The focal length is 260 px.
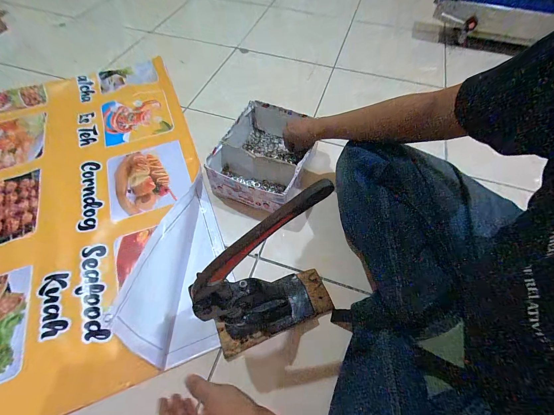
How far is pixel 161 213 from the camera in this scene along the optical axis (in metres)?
0.62

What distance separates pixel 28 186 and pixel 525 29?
68.47 inches

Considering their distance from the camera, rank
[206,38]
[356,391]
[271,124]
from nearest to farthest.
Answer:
[356,391] → [271,124] → [206,38]

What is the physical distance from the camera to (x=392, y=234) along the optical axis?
49.0cm

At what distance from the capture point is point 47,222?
625mm

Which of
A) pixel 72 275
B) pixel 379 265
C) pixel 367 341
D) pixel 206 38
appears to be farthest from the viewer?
pixel 206 38

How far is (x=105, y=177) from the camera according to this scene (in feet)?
2.25

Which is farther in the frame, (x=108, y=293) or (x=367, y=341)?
(x=108, y=293)

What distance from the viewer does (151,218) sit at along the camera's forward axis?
61.9 centimetres

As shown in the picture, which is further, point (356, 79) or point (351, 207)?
point (356, 79)

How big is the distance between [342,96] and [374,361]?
1017mm

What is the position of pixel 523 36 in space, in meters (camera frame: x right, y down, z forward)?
(0.949, -0.658, 0.984)

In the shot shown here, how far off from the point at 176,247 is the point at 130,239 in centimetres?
12.2

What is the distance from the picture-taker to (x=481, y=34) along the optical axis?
0.96 m

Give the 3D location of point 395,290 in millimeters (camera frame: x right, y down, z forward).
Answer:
(210, 148, 455)

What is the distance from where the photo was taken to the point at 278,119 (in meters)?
0.70

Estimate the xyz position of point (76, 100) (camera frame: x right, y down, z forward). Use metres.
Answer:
(-0.681, -0.362, 0.869)

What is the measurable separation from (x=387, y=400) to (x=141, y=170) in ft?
2.38

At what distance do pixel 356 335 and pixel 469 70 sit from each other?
1.17 m

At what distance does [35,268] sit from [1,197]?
10.75 inches

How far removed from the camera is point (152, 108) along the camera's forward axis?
2.793 feet

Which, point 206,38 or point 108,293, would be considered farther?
point 206,38

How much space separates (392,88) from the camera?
115.3 centimetres
